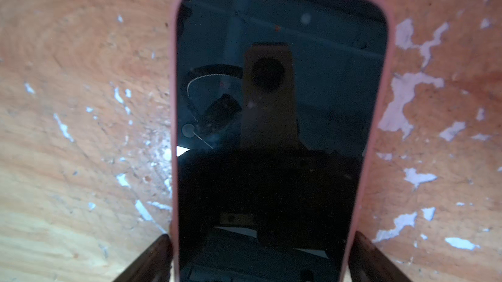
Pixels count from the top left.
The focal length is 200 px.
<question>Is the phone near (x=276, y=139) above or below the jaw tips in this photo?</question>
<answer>above</answer>
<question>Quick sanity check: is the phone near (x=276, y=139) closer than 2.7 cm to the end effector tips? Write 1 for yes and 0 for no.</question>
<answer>0</answer>
